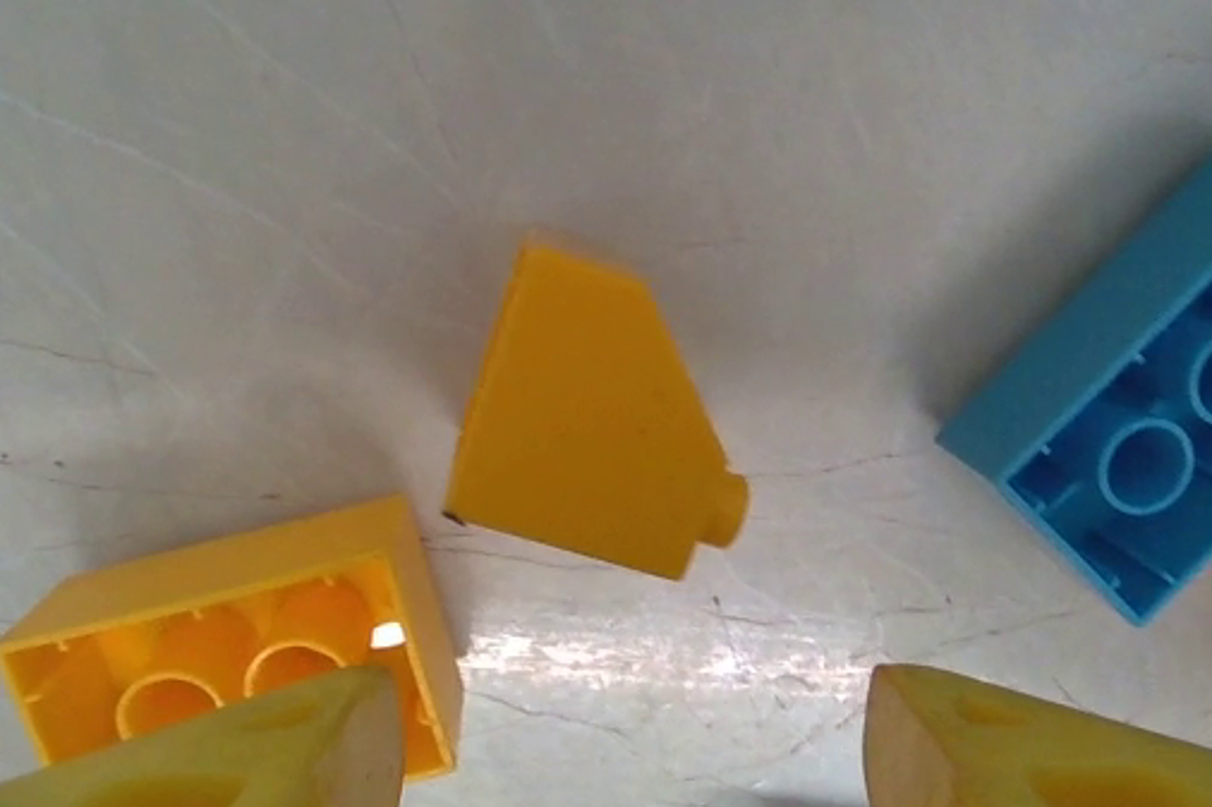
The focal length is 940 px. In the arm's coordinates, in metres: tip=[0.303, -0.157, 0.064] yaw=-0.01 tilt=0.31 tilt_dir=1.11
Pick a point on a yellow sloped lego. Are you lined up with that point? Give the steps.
Yellow sloped lego: at (592, 413)
Where the gripper would land: (584, 544)
Offset right in the picture ≈ -0.001 m
Offset up in the picture ≈ 0.027 m
Picture right, in the arm's axes = (cos(yaw), sin(yaw)) = (cos(-0.01), sin(-0.01)) = (1.000, -0.010)
Picture up, in the arm's axes = (-sin(yaw), cos(yaw)) = (0.010, 1.000)
Move = offset right * picture right + offset up * picture up = -0.001 * (1.000, -0.010) + 0.027 * (0.010, 1.000) = (-0.001, 0.027) m
Goal = tip + move = (0.303, -0.157) + (-0.001, 0.027) = (0.302, -0.130) m
Distance to move = sqrt((-0.001)^2 + 0.027^2) = 0.027 m
Lined up (within 0.02 m)? 0.027 >= 0.02, so no
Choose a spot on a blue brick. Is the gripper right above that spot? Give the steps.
Blue brick: at (1201, 396)
Where the gripper would land: (584, 544)
Offset right in the picture ≈ 0.081 m
Offset up in the picture ≈ 0.024 m
Picture right, in the arm's axes = (cos(yaw), sin(yaw)) = (cos(-0.01), sin(-0.01)) = (1.000, -0.010)
Picture up, in the arm's axes = (-sin(yaw), cos(yaw)) = (0.010, 1.000)
Move = offset right * picture right + offset up * picture up = 0.081 * (1.000, -0.010) + 0.024 * (0.010, 1.000) = (0.081, 0.023) m
Goal = tip + move = (0.303, -0.157) + (0.081, 0.023) = (0.384, -0.134) m
Distance to move = sqrt(0.081^2 + 0.023^2) = 0.084 m
Lined up (within 0.02 m)? 0.084 >= 0.02, so no
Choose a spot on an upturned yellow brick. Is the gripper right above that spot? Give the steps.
Upturned yellow brick: at (233, 633)
Where the gripper would land: (584, 544)
Offset right in the picture ≈ -0.045 m
Offset up in the picture ≈ -0.002 m
Picture right, in the arm's axes = (cos(yaw), sin(yaw)) = (cos(-0.01), sin(-0.01)) = (1.000, -0.010)
Picture up, in the arm's axes = (-sin(yaw), cos(yaw)) = (0.010, 1.000)
Move = offset right * picture right + offset up * picture up = -0.045 * (1.000, -0.010) + (-0.002) * (0.010, 1.000) = (-0.045, -0.002) m
Goal = tip + move = (0.303, -0.157) + (-0.045, -0.002) = (0.258, -0.159) m
Distance to move = sqrt((-0.045)^2 + (-0.002)^2) = 0.045 m
Lined up (within 0.02 m)? 0.045 >= 0.02, so no
